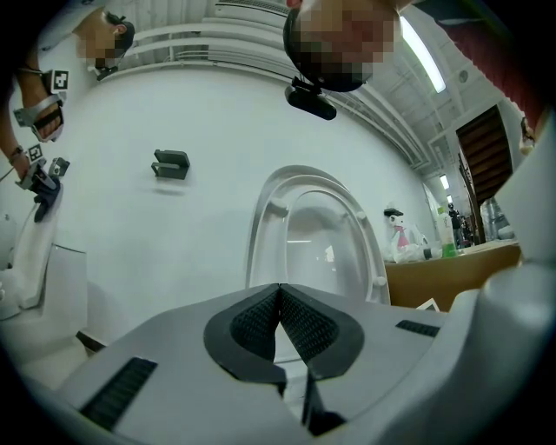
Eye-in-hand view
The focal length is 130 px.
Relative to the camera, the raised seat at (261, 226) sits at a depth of 280 millimeters.
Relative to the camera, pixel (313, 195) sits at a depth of 431 millimeters.
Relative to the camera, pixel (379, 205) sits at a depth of 1089 millimeters.
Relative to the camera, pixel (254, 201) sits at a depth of 668 millimeters.
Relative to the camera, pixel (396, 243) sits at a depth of 609 millimeters.
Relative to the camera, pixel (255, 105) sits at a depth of 909 millimeters.
